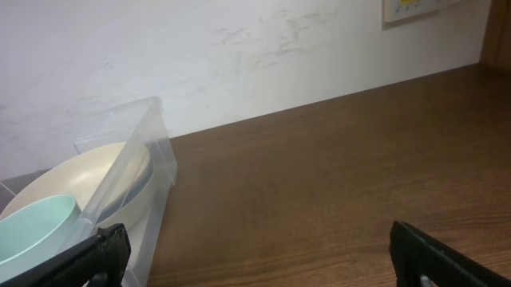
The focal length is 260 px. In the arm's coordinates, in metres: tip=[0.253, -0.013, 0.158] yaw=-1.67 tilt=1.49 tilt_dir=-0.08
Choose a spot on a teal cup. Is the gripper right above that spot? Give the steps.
Teal cup: at (36, 227)
Going straight down, the gripper lands: below the picture
Error right in the picture ≈ -0.218 m
Error up in the picture ≈ 0.098 m
Picture right, in the arm's axes = (cos(yaw), sin(yaw)) = (cos(-1.67), sin(-1.67)) = (-0.099, -0.995)
Picture up, in the arm's axes = (-sin(yaw), cos(yaw)) = (0.995, -0.099)
Move = error right × picture right + error up × picture up = -0.218 × (-0.099, -0.995) + 0.098 × (0.995, -0.099) = (0.119, 0.207) m
Target = tip + move = (0.253, -0.013) + (0.119, 0.207) = (0.372, 0.194) m
Distance to move = √(0.119² + 0.207²) = 0.239 m
Lined up (within 0.02 m)? 0.239 ≥ 0.02, so no
